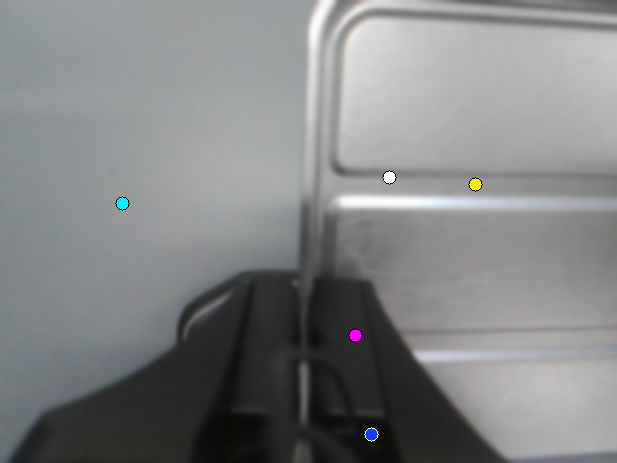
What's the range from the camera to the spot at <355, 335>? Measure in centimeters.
8.8 cm.
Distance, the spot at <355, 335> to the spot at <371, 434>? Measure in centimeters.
2.1 cm.
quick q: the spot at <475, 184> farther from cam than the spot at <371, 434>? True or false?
True.
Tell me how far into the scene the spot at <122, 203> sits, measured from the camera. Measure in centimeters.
89.7 cm.
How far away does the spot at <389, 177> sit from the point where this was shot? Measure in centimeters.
12.3 cm.
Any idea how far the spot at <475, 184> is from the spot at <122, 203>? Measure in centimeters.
85.7 cm.
